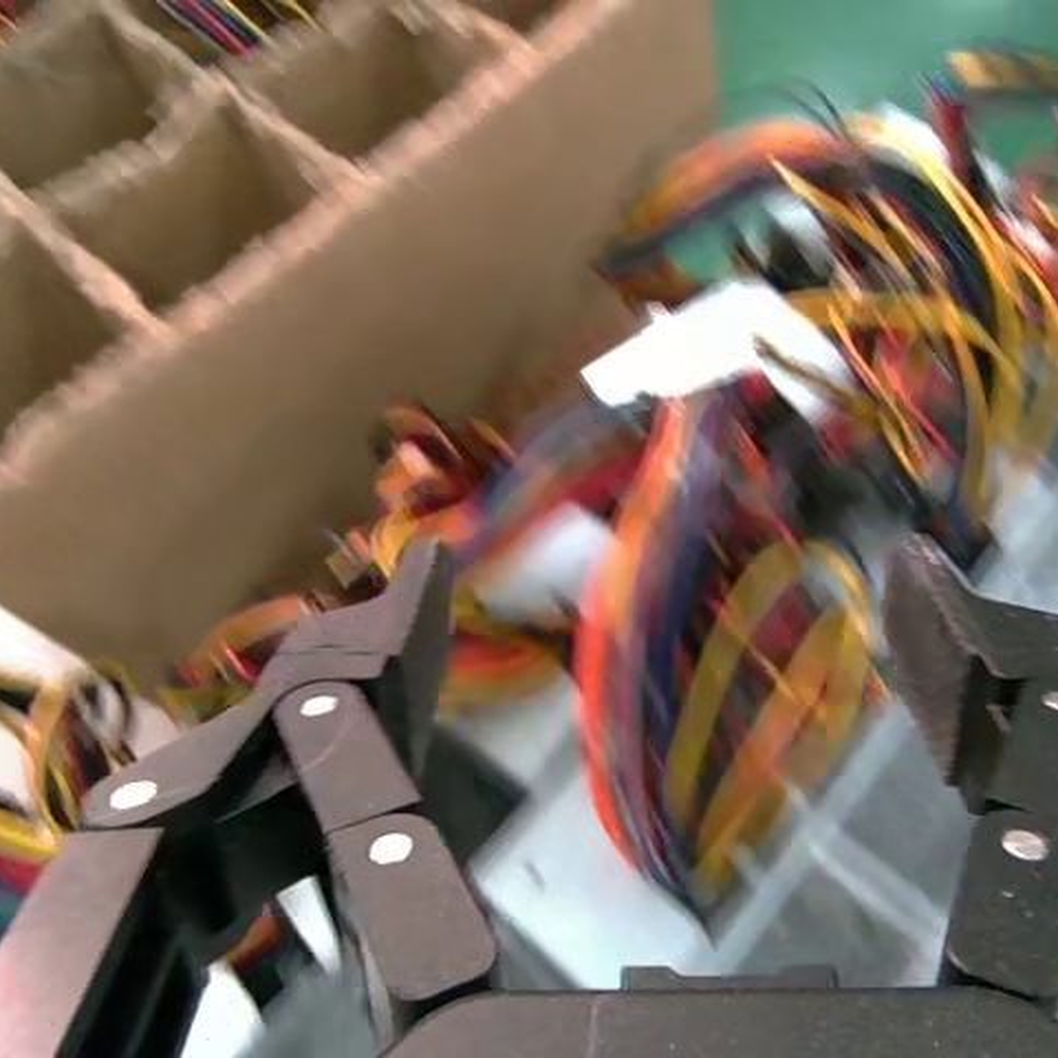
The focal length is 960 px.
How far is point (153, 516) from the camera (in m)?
0.338
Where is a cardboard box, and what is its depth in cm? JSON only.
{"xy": [73, 270], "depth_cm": 33.5}
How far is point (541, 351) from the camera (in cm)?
47.3
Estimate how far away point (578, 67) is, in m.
0.376
